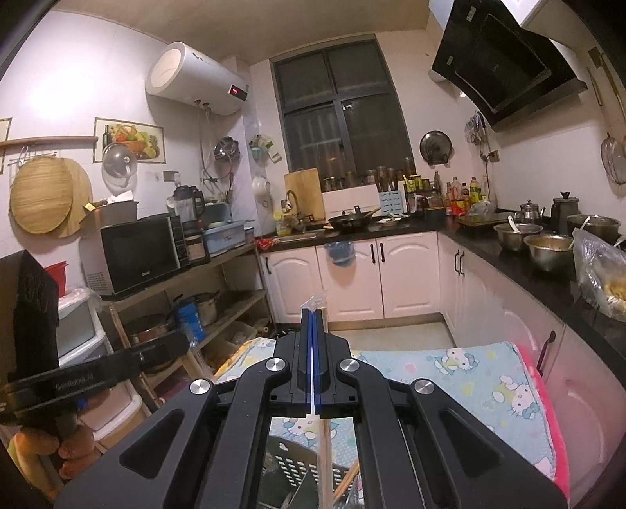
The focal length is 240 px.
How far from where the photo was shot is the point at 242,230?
167.0 centimetres

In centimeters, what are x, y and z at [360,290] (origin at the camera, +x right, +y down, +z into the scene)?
(33.6, 22.5, 162.0)

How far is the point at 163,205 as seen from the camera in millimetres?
1340

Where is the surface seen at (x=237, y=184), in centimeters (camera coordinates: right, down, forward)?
(-63.4, -62.5, 193.1)

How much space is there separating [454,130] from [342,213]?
128.4 cm

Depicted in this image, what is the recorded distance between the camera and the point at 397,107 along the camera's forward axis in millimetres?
1767

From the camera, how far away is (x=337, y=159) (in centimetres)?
210.1

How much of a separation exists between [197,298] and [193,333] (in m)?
0.265

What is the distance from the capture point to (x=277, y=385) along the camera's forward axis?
0.245ft

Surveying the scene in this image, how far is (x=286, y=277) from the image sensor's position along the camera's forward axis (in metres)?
1.736

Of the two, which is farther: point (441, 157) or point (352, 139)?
point (352, 139)

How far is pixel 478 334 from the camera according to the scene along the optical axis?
0.775m

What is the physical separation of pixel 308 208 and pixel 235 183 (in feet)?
2.208

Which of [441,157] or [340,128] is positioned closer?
[441,157]

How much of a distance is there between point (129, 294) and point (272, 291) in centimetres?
114.1

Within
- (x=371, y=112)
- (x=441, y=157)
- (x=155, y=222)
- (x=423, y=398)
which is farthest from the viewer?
(x=371, y=112)

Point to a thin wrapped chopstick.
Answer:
(322, 450)

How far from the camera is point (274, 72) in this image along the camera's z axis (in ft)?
6.446
